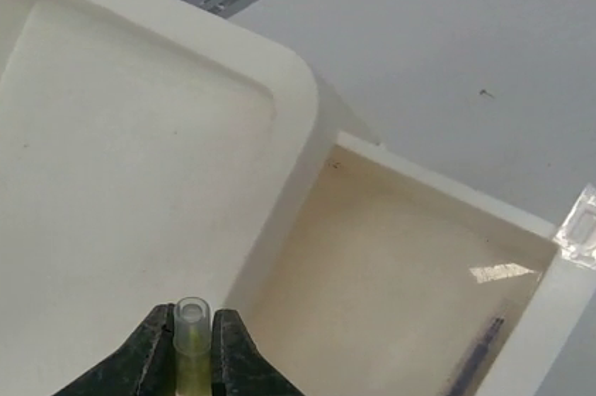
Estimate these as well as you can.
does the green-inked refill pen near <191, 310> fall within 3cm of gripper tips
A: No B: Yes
B
